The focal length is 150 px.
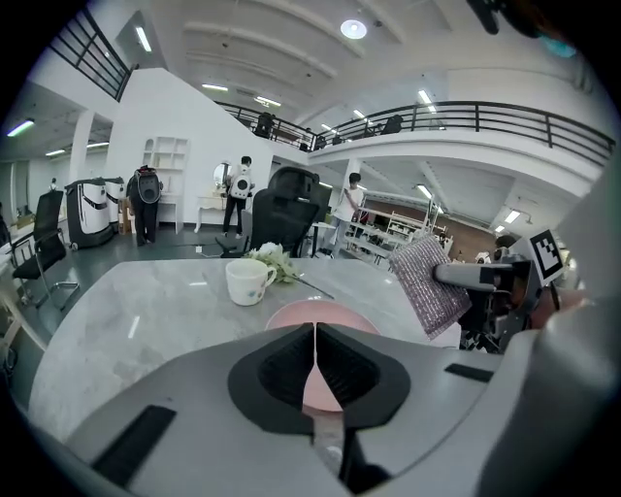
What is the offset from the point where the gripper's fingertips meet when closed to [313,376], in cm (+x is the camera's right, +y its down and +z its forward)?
(-0.8, 16.5, 10.1)

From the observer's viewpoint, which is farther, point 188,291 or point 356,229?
point 356,229

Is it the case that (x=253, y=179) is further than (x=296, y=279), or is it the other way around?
(x=253, y=179)

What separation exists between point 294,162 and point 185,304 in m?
5.397

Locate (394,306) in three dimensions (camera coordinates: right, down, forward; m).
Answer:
(0.293, 0.199, 0.476)

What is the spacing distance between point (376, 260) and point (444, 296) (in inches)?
140.09

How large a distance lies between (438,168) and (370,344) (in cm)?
405.5

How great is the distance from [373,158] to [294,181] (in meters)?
3.100

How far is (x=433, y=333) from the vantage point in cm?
14.6

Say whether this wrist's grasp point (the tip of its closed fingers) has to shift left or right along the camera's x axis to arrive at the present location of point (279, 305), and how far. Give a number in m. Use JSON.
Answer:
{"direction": "left", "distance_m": 0.098}

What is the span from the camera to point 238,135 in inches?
100.19

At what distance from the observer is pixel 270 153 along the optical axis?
10.346 ft

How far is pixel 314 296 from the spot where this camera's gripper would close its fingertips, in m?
0.344

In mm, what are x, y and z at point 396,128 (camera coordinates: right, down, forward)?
(1805, -2701, 2391)

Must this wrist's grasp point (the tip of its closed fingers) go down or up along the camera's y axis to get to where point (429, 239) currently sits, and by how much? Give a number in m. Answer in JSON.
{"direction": "up", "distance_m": 0.072}

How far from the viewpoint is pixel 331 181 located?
514.6 centimetres

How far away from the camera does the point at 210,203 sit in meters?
2.624

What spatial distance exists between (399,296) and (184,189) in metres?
3.800

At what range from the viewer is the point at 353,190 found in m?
2.311

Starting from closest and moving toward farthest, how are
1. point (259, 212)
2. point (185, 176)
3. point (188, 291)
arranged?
point (188, 291), point (259, 212), point (185, 176)

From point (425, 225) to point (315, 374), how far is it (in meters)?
2.907

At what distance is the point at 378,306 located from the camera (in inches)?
18.05

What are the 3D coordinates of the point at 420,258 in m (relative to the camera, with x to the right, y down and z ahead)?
(0.148, 0.010, 0.177)

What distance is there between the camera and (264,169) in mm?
3198

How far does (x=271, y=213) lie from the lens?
0.767m

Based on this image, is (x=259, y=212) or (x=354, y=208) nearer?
(x=259, y=212)

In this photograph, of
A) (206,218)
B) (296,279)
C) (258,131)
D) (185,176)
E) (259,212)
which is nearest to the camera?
(296,279)
